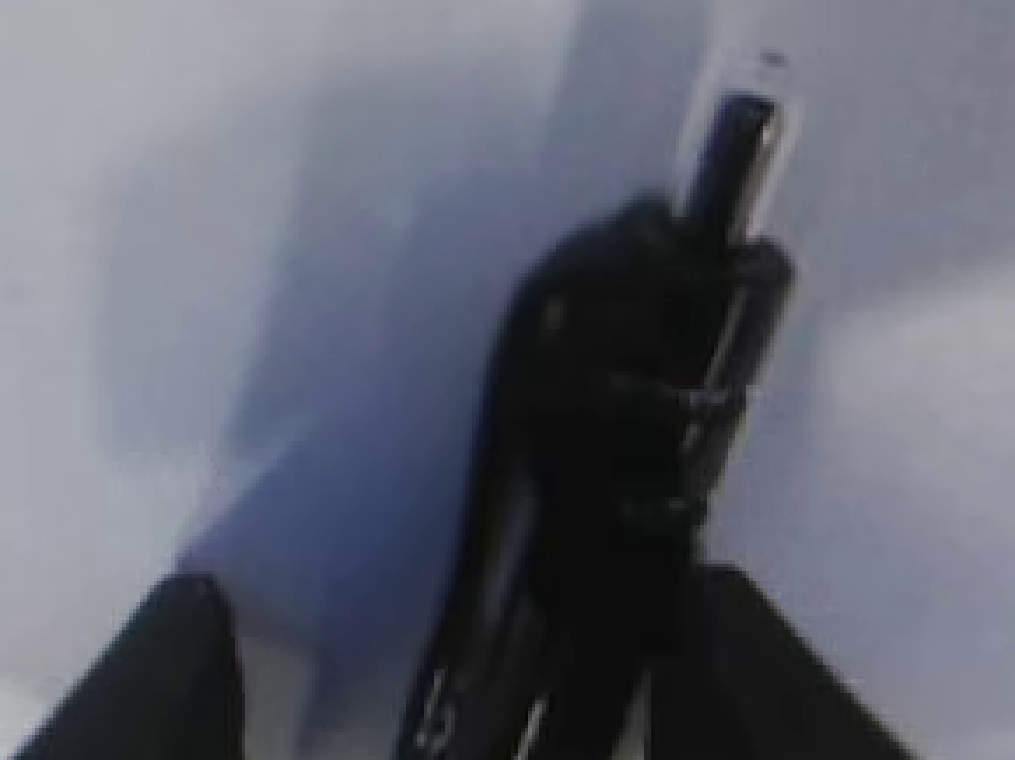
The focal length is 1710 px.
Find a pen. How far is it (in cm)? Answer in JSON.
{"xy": [635, 337], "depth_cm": 10.5}
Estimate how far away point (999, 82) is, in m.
0.10
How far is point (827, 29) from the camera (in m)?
0.10
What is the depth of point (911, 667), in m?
0.12
